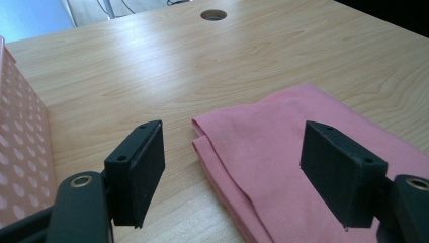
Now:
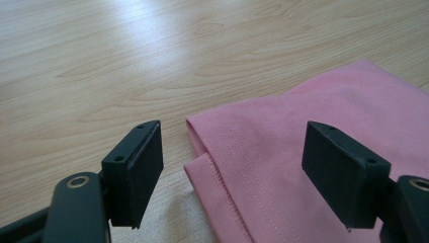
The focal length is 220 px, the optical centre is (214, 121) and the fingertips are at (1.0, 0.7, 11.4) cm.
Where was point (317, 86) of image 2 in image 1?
[274, 98]
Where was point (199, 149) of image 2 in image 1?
[201, 134]
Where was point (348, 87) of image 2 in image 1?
[295, 99]
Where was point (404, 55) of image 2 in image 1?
[336, 79]
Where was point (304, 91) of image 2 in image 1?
[266, 102]
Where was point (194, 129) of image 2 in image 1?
[197, 123]
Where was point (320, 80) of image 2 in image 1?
[277, 95]
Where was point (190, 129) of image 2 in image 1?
[194, 124]
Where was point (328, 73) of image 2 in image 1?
[283, 91]
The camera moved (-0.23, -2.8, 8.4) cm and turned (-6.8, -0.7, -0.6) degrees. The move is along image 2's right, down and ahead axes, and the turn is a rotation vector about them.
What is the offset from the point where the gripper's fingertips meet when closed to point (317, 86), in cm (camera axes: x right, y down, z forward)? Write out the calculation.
Match in image 1: (274, 98)
Lens distortion: small
With the camera's turn undone = (274, 98) rotated by (6.8, 0.7, 0.6) degrees = (278, 72)
Shift in x = 278 − 317 = -39 px
Pixels from centre = 278 − 214 = 64 px
Depth = (focal length × move right − pixels from centre × move ahead) ÷ shift = (220 × (-0.23) − 64 × 8.4) ÷ (-39) = (-50.6 − 537.6) ÷ (-39) = -588.2 ÷ (-39) = 15.1 cm
Right of the camera = (x − centre x) × depth ÷ focal length = (317 − 214) × 15.1 ÷ 220 = 7.1 cm
Down from the camera = (y − centre y) × depth ÷ focal length = (86 − 121) × 15.1 ÷ 220 = -2.4 cm
Offset = (right, down, depth) − fingertips = (7.1, -2.4, 15.1) − (1.0, 0.7, 11.4) = (6.1, -3.1, 3.7) cm
Between the fingers? no
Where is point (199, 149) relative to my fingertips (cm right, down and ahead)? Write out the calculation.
Match in image 1: (201, 134)
Lens distortion: small
With the camera's turn undone = (201, 134) rotated by (6.8, 0.7, 0.6) degrees = (204, 108)
Shift in y = 108 − 149 = -41 px
Pixels from centre = 108 − 121 = -13 px
Depth = (focal length × move down − pixels from centre × move ahead) ÷ shift = (220 × (-2.8) − (-13) × 8.4) ÷ (-41) = (-616 − (-109.2)) ÷ (-41) = -506.8 ÷ (-41) = 12.4 cm
Right of the camera = (x − centre x) × depth ÷ focal length = (199 − 214) × 12.4 ÷ 220 = -0.8 cm
Down from the camera = (y − centre y) × depth ÷ focal length = (149 − 121) × 12.4 ÷ 220 = 1.6 cm
Offset = (right, down, depth) − fingertips = (-0.8, 1.6, 12.4) − (1.0, 0.7, 11.4) = (-1.8, 0.9, 1.0) cm
Between the fingers? maybe
